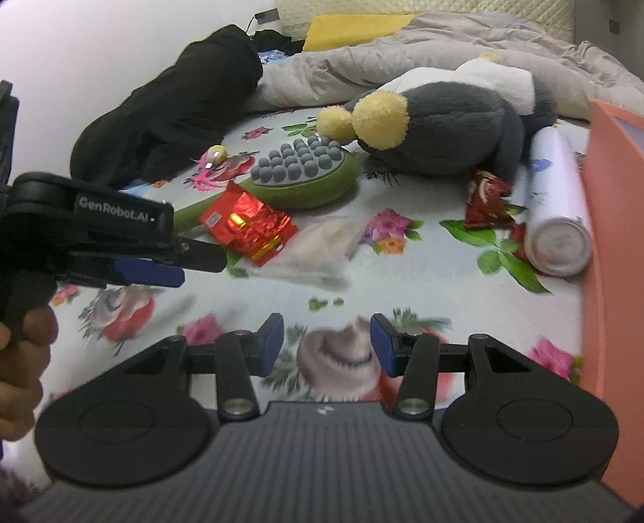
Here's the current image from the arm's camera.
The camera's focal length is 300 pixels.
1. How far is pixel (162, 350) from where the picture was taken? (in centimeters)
7.6 cm
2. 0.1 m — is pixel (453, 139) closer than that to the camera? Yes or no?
no
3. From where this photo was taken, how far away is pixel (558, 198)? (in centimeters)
17.7 cm
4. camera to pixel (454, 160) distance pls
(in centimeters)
24.3 cm
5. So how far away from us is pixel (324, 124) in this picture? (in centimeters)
30.7 cm
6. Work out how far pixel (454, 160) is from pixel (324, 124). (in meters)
0.144 m
